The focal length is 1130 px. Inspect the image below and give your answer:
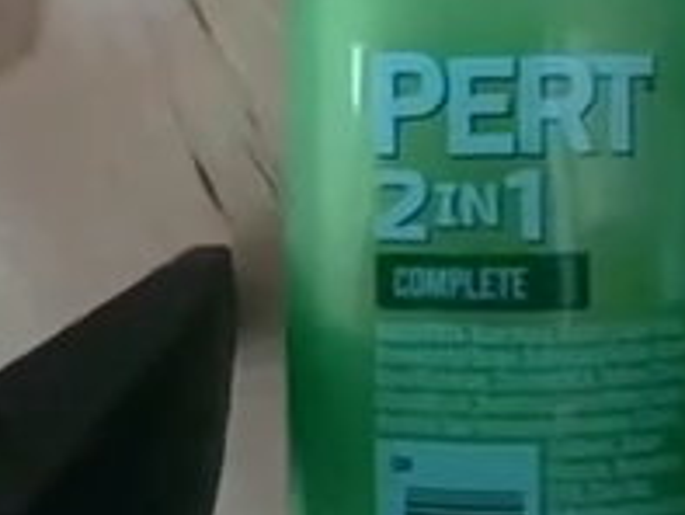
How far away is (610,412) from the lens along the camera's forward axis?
8.9 cm

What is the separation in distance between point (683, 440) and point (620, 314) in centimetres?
1.2

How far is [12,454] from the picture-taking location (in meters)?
0.069

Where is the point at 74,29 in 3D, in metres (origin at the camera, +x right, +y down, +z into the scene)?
(-0.026, -0.023, 0.110)

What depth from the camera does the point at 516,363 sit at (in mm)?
88

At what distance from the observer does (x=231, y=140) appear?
0.112 metres

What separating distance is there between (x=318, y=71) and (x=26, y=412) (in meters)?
0.035

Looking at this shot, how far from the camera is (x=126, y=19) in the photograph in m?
0.110

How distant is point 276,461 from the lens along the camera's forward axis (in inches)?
4.58

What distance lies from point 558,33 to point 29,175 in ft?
0.180

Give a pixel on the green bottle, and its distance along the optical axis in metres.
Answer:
(516, 220), 0.087 metres

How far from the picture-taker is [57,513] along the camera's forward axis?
6.4cm

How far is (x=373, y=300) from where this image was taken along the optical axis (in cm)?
9.0

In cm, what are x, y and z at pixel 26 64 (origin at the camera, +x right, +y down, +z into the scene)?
(-3.1, -1.9, 11.0)
